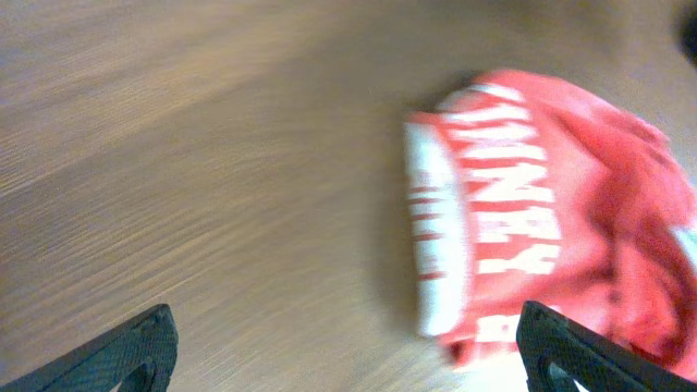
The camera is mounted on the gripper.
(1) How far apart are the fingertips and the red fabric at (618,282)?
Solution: ~260 millimetres.
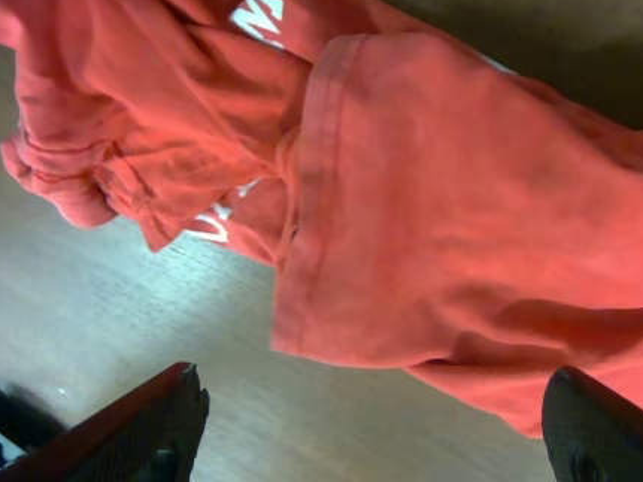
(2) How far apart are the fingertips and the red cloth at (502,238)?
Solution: ~109 millimetres.
